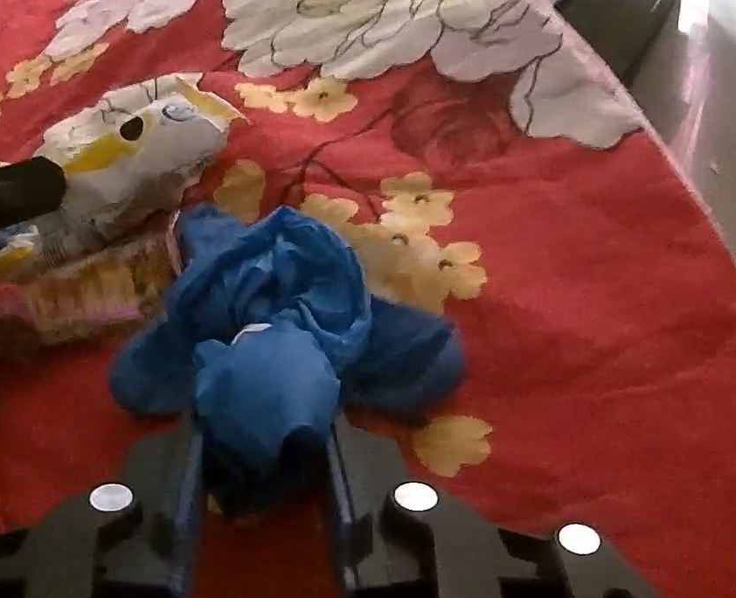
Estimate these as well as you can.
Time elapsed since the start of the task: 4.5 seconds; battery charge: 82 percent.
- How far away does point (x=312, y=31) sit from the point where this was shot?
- about 21.8 cm
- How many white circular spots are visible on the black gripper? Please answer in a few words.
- Three white spots
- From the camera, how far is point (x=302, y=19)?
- about 22.4 cm
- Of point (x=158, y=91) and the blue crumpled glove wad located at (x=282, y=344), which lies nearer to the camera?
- the blue crumpled glove wad located at (x=282, y=344)
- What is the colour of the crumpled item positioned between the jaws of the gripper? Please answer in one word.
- Blue
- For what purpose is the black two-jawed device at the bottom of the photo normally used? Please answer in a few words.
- Grasping and holding objects
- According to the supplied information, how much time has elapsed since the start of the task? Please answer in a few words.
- 4.5 seconds
